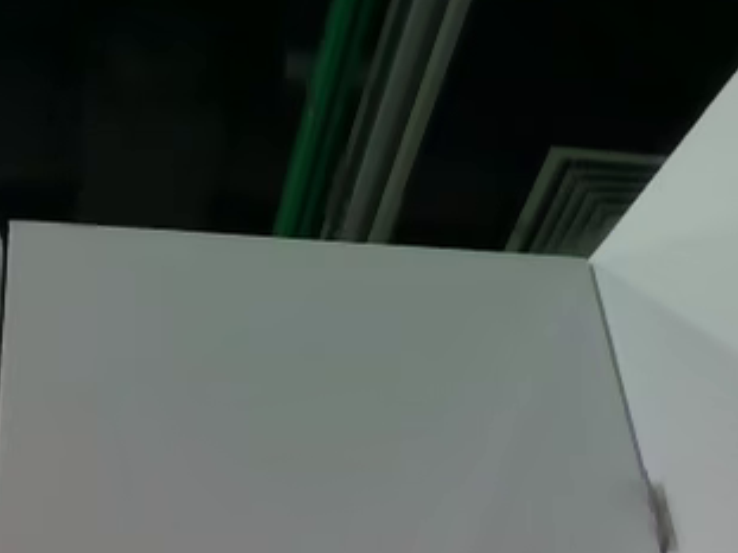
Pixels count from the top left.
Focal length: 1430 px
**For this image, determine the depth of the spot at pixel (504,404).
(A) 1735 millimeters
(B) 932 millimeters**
(B) 932 millimeters

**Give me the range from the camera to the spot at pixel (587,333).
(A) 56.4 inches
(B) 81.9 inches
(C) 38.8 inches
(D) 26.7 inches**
(C) 38.8 inches

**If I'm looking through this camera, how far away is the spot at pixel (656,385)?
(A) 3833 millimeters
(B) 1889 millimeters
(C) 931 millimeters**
(C) 931 millimeters

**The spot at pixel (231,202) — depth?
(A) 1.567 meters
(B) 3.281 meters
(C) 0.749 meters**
(B) 3.281 meters

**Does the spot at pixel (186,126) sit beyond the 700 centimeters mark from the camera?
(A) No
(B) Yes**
(A) No

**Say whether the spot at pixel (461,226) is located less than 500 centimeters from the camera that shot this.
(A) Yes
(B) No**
(A) Yes

